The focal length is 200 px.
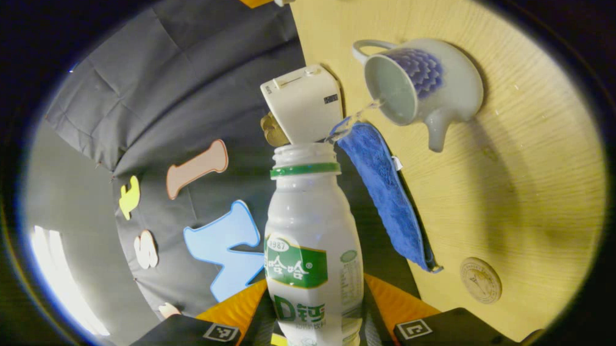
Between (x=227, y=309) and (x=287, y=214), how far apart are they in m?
0.073

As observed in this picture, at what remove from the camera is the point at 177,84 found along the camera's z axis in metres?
0.627

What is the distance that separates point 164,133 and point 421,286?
125.5 cm

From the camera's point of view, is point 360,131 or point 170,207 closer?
point 360,131

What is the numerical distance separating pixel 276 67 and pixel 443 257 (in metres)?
0.908

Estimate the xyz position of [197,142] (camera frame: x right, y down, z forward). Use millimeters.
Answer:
(-436, -148, 681)

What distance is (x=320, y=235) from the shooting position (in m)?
0.083

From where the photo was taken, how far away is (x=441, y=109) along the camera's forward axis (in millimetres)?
92

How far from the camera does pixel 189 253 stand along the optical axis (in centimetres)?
56.3

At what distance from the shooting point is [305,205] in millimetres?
89

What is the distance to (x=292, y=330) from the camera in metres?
0.081

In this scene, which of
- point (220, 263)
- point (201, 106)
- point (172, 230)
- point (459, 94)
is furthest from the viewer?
point (201, 106)

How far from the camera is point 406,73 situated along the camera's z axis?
0.278 ft

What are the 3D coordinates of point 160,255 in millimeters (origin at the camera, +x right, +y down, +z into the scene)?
(-646, 378, 589)

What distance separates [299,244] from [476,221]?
21.3 cm

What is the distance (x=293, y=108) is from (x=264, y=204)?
320mm

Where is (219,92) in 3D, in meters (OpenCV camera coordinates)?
(-0.390, -0.420, 0.739)

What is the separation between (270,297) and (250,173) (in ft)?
1.757

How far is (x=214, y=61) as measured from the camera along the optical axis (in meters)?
0.621

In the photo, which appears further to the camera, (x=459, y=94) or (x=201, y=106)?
(x=201, y=106)

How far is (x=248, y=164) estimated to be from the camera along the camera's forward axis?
0.609m

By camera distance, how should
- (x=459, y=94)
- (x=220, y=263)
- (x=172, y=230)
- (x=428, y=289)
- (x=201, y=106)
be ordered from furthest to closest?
(x=201, y=106) → (x=172, y=230) → (x=220, y=263) → (x=428, y=289) → (x=459, y=94)

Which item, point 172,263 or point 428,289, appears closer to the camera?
point 428,289
